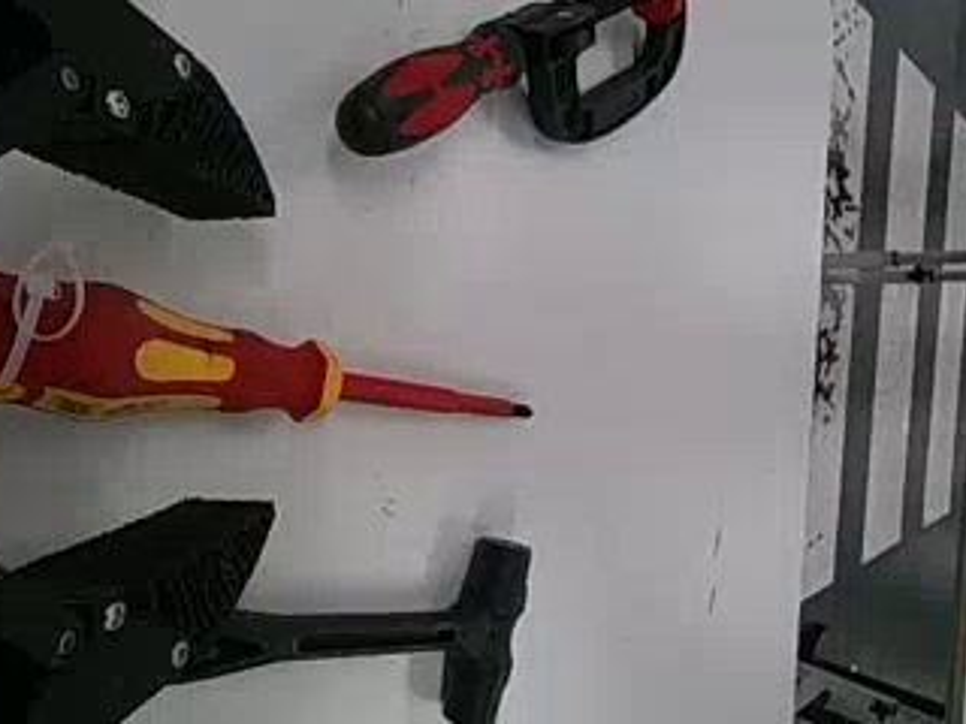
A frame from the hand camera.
Question: If the image were spun a whole turn in its own plane, would the hammer @ 261,641 lie to the left or right of the clamp handle @ 421,95?
Answer: Left.

Question: If this image were shown on a transparent display and viewed from its back, is the clamp handle @ 421,95 to the left or right of the screwdriver @ 137,360?
Answer: Left.

